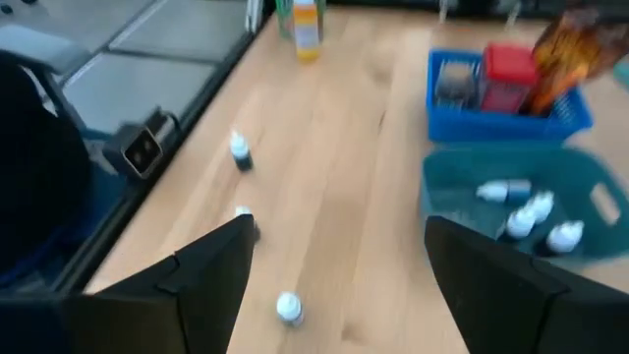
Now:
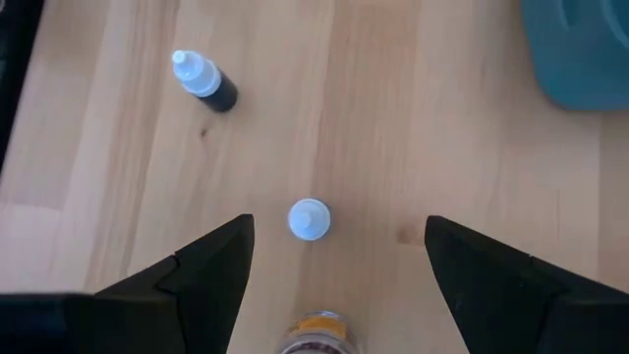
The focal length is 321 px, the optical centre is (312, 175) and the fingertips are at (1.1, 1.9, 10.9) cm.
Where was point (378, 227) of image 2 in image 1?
[331, 327]
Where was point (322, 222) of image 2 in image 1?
[296, 307]
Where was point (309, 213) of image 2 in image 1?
[290, 302]
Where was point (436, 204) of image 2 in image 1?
[368, 316]
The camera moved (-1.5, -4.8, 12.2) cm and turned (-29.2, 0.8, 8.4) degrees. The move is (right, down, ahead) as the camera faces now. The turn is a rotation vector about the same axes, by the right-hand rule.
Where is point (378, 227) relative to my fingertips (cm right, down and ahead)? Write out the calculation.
Same point in image 1: (331, 327)
Lens distortion: small
Without the rotation = (331, 327) rotated by (29.2, -0.8, -8.4) degrees = (333, 150)
Parallax in y = 150 - 227 = -77 px
Pixels from centre = 150 - 175 = -25 px
Depth = (focal length * move down - pixels from centre * move ahead) / parallax = (321 * (-4.8) - (-25) * 12.2) / (-77) = (-1540.8 - (-305)) / (-77) = -1235.8 / (-77) = 16.0 cm
Right of the camera = (x - centre x) * depth / focal length = (378 - 312) * 16.0 / 321 = 3.3 cm
Down from the camera = (y - centre y) * depth / focal length = (227 - 175) * 16.0 / 321 = 2.6 cm
Offset = (right, down, depth) - fingertips = (3.3, 2.6, 16.0) - (1.1, 1.9, 10.9) = (2.2, 0.7, 5.1) cm
Between the fingers? no
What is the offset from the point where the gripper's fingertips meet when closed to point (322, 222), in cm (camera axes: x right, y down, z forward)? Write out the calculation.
Same point in image 1: (296, 307)
Lens distortion: small
Without the rotation = (296, 307) rotated by (29.2, -0.8, -8.4) degrees = (299, 138)
Parallax in y = 138 - 222 = -84 px
Pixels from centre = 138 - 175 = -37 px
Depth = (focal length * move down - pixels from centre * move ahead) / parallax = (321 * (-4.8) - (-37) * 12.2) / (-84) = (-1540.8 - (-451.4)) / (-84) = -1089.4 / (-84) = 13.0 cm
Right of the camera = (x - centre x) * depth / focal length = (322 - 312) * 13.0 / 321 = 0.4 cm
Down from the camera = (y - centre y) * depth / focal length = (222 - 175) * 13.0 / 321 = 1.9 cm
Offset = (right, down, depth) - fingertips = (0.4, 1.9, 13.0) - (1.1, 1.9, 10.9) = (-0.7, 0.0, 2.1) cm
Between the fingers? no
